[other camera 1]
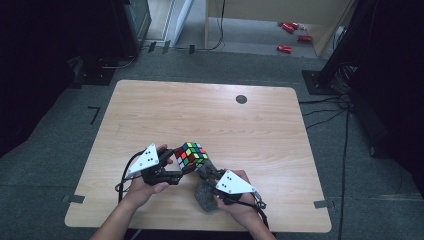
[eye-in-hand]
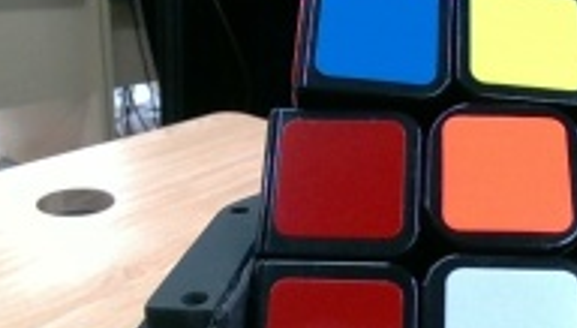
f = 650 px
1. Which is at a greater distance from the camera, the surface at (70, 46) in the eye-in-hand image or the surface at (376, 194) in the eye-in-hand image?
Probably the surface at (70, 46) in the eye-in-hand image.
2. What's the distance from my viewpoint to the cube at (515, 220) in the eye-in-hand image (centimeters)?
That's 7.9 centimeters.
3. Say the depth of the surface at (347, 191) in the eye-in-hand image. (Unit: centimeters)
Estimated at 8.5 centimeters.
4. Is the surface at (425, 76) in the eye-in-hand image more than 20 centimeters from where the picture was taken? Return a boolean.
False
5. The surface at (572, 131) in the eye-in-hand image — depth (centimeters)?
Its depth is about 8.3 centimeters.
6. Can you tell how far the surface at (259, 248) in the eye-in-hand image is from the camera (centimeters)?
Looks like 8.5 centimeters.
